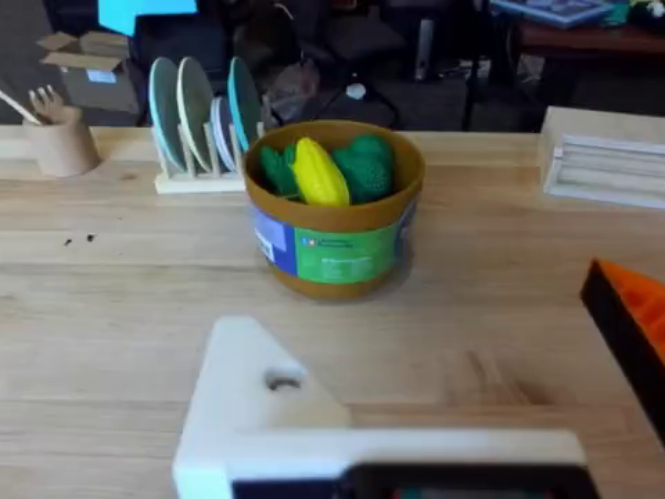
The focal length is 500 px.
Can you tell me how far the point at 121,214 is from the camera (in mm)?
508

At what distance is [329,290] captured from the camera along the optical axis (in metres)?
0.392

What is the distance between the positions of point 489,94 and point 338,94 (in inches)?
34.43

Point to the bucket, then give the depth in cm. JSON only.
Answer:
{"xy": [333, 237], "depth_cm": 35.2}

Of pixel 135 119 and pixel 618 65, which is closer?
pixel 135 119

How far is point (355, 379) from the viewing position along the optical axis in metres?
0.348

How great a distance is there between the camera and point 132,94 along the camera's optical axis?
2792mm

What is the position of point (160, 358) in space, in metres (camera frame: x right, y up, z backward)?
(-0.123, -0.078, -0.365)

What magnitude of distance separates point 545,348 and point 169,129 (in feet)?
1.263

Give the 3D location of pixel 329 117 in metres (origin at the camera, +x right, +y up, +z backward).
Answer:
(-0.017, 0.726, -2.781)

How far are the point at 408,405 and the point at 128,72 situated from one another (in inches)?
112.45

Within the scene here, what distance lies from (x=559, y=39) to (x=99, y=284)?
1346mm

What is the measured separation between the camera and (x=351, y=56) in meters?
2.337

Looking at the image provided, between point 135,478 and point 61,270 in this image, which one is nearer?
point 135,478

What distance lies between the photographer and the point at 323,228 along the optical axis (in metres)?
0.346

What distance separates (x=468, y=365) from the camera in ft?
1.163

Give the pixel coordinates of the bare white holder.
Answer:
(258, 402)

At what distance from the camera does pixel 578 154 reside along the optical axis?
1.723 ft

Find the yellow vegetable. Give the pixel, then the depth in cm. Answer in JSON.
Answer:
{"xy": [320, 169], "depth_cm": 37.2}

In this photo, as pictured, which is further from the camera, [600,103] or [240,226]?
[600,103]
